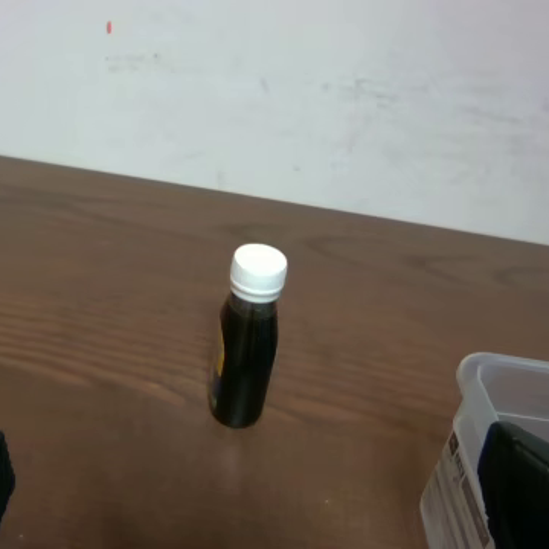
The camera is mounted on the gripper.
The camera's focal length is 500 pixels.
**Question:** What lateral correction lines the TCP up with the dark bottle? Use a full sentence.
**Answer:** With respect to the gripper tips, the lateral displacement of the dark bottle is 0.7 cm to the right.

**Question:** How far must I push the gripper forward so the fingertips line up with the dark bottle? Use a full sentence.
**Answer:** Moving straight along its axis, the tool tip reaches the level of the dark bottle after 16.0 cm.

